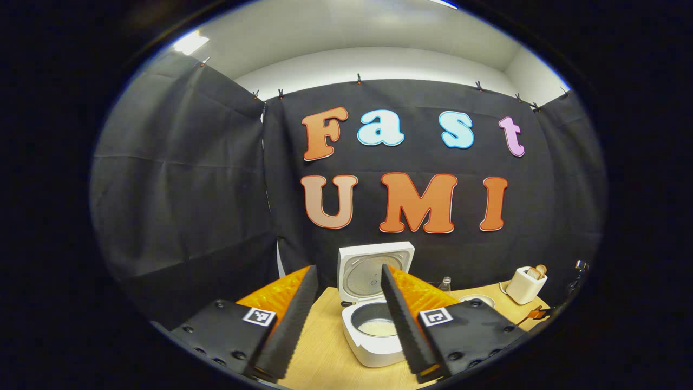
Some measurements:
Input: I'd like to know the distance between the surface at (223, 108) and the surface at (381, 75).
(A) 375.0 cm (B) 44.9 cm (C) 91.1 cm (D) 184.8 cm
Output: (C)
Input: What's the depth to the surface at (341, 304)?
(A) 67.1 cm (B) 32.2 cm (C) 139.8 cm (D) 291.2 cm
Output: (A)
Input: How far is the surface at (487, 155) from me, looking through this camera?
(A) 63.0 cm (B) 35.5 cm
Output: (A)
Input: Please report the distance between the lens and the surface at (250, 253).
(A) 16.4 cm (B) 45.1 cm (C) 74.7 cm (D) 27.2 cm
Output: (C)
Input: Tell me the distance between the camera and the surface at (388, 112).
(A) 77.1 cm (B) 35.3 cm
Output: (A)
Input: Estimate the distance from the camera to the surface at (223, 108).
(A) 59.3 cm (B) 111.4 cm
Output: (A)
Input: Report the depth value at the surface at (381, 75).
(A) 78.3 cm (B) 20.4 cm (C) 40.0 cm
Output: (A)
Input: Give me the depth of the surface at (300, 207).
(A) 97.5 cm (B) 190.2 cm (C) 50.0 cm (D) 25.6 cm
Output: (A)
